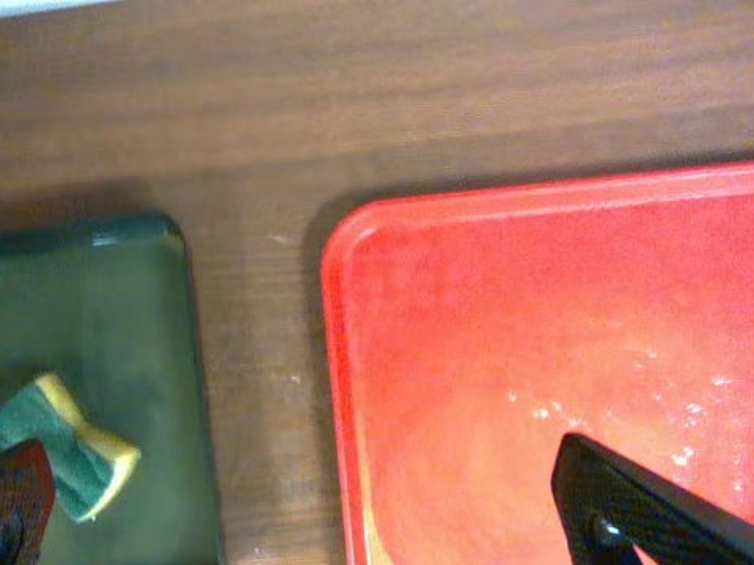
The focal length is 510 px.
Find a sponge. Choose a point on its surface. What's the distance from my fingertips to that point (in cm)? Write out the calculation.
Where the fingertips would meet: pixel (300, 464), depth ≈ 9.5 cm
Sponge: pixel (93, 460), depth ≈ 32.7 cm
Forward = object depth - fingertip depth = 32.7 - 9.5 = 23.2 cm
Right of the fingertips ≈ -13.6 cm
Down from the fingertips ≈ 8.0 cm
Distance = sqrt(forward^2 + right^2 + down^2) = sqrt(23.2^2 + (-13.6)^2 + 8.0^2) = 28.1 cm
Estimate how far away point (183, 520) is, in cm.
34.6
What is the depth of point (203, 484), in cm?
34.7
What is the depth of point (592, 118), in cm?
35.3
